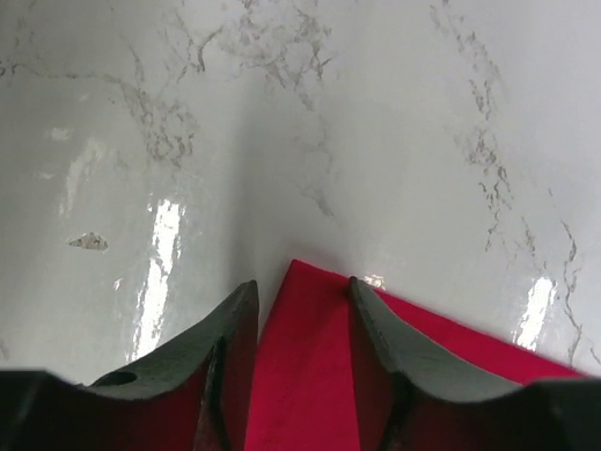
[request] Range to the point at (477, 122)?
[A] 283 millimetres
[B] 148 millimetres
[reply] B
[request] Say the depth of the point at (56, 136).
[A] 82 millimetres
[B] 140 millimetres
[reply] B
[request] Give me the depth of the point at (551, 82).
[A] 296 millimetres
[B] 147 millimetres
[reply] B
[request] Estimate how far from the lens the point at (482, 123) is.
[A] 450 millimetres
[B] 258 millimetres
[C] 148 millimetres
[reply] C
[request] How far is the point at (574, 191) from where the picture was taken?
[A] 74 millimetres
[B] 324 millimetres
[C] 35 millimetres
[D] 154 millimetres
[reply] D
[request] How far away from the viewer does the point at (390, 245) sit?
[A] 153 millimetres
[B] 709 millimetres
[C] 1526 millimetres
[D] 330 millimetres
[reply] A
